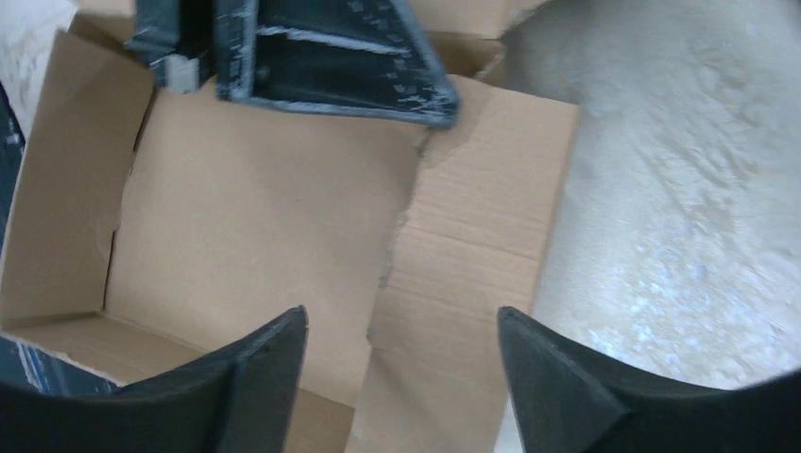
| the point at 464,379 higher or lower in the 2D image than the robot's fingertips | lower |
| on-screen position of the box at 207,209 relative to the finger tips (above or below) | above |
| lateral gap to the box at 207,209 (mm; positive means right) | -135 |
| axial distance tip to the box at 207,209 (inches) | 4.7 |
